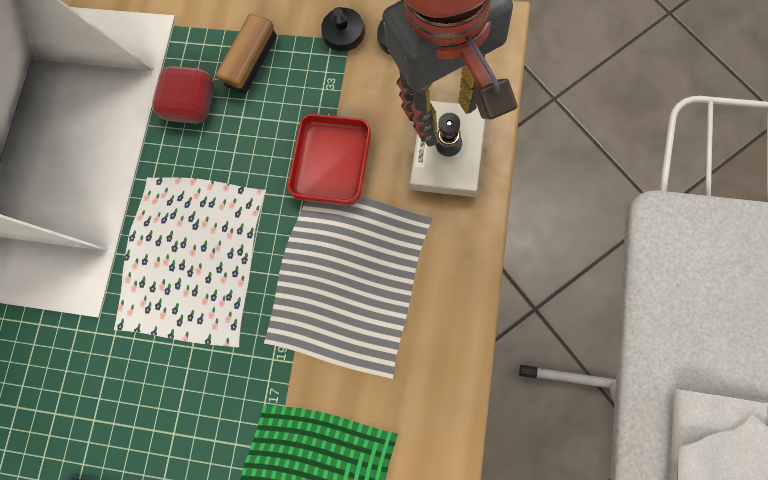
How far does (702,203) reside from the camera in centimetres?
67.1

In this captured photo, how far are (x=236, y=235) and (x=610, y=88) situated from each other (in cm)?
126.6

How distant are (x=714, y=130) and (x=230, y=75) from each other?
1348 mm

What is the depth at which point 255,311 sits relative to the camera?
72.7cm

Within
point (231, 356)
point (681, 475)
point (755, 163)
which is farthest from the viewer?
point (755, 163)

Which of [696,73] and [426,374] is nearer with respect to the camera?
[426,374]

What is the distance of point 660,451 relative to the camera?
61.5 cm

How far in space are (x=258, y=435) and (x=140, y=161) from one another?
1.254ft

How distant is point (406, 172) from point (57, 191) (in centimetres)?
45.5

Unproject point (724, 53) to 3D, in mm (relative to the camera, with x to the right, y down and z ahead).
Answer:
(923, -506, 1639)

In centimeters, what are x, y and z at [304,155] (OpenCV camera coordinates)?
(-10.1, -10.7, 76.5)

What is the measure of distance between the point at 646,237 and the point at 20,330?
2.471 feet

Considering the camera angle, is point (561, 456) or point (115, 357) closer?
point (115, 357)

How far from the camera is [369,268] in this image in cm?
72.7

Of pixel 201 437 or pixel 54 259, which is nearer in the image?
pixel 201 437

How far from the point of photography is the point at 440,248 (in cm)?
72.6

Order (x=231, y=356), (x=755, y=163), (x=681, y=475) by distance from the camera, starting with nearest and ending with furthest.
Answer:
(x=681, y=475)
(x=231, y=356)
(x=755, y=163)

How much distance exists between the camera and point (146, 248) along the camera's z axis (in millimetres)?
759

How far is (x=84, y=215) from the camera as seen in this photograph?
0.775m

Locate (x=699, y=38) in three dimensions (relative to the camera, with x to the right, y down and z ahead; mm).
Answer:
(864, -552, 1656)

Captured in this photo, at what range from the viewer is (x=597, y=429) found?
1443 millimetres

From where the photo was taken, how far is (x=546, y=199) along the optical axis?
1588 mm

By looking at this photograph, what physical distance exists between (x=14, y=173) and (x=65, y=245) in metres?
0.131
